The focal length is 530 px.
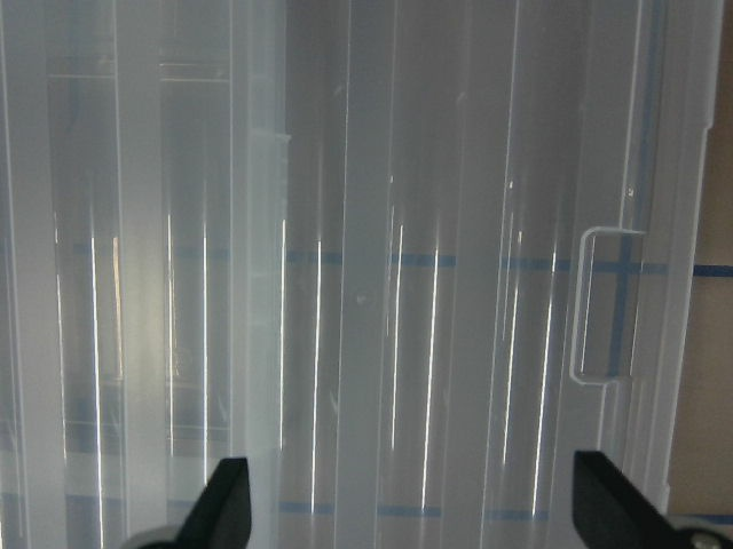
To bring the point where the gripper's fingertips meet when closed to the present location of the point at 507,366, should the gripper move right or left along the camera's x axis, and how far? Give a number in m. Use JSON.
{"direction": "right", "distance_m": 0.112}

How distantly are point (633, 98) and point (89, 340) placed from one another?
0.524 m

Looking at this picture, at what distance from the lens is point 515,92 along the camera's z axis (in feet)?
1.481

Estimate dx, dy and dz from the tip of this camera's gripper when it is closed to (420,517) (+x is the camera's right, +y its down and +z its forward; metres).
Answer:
(0.034, 0.175, 0.343)

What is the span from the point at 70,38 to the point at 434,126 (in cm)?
31.2

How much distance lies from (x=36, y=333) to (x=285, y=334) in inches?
8.93

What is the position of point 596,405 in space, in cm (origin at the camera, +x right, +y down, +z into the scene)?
(20.6, 12.5, 48.9)

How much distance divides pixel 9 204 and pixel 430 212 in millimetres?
369

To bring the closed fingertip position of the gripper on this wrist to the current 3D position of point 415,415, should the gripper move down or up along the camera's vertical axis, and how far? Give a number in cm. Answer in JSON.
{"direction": "down", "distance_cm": 7.4}

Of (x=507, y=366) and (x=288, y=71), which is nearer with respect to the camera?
(x=288, y=71)

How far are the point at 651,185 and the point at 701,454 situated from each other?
258 mm

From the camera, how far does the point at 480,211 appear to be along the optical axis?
1.525 feet

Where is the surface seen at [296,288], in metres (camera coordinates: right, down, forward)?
(-0.069, 0.016, 0.474)

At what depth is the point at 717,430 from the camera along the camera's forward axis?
0.491m

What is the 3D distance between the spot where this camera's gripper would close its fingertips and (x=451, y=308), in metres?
0.323

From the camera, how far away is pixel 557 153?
0.458 meters

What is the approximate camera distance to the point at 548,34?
0.445 meters

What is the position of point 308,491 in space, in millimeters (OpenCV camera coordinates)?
(-61, 208, 499)

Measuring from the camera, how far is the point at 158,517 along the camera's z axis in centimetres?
49.8

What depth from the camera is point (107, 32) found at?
0.435 metres

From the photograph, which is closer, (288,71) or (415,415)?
(288,71)

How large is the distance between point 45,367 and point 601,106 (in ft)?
1.793

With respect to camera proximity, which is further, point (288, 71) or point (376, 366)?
point (376, 366)

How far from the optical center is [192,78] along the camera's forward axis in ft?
1.440

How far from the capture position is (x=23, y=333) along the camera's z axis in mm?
480
